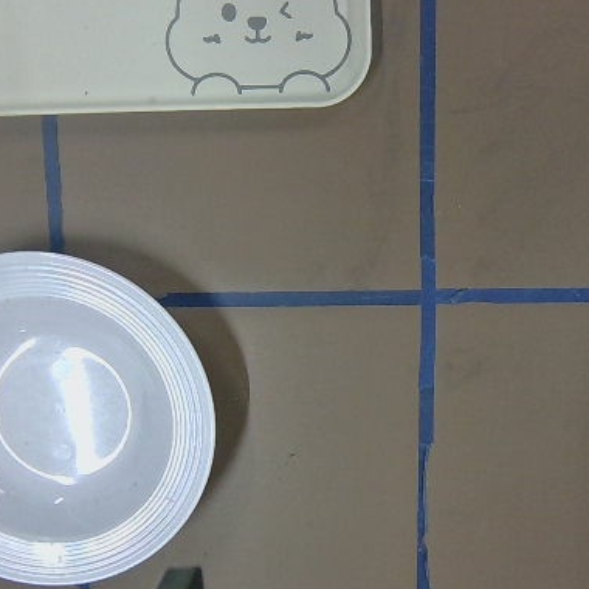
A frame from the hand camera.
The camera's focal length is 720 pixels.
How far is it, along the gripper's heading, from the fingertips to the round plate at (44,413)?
0.327 metres
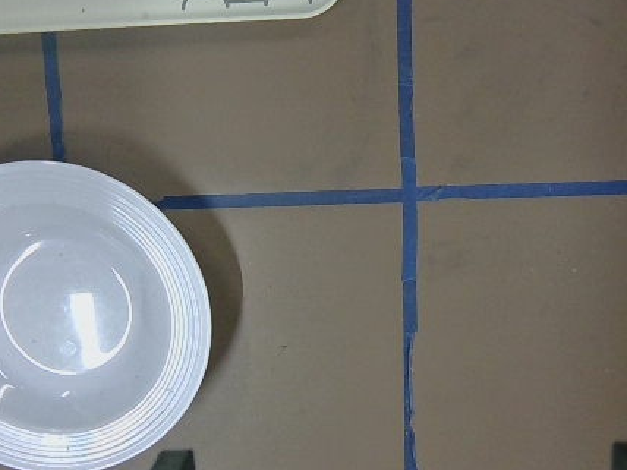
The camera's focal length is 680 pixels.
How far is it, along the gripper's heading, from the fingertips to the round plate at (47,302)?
0.328 metres
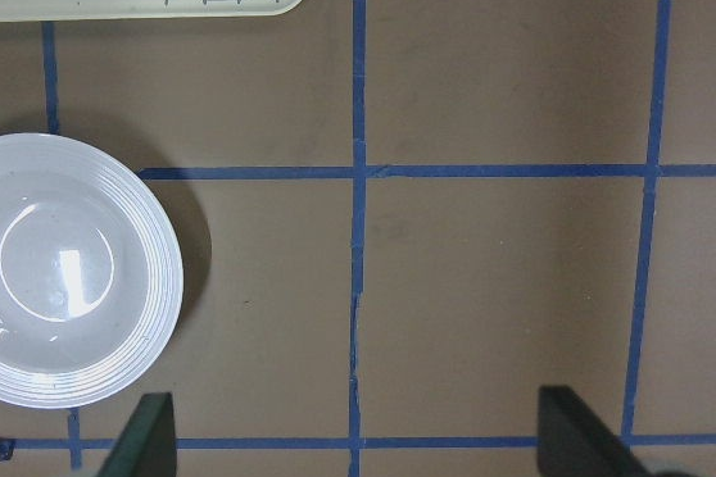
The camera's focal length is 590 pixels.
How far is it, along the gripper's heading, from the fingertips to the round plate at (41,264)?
0.329 metres
